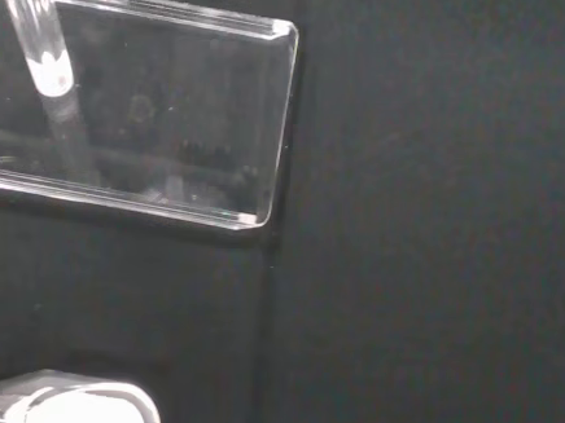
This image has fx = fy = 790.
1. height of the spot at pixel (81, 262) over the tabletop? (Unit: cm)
0
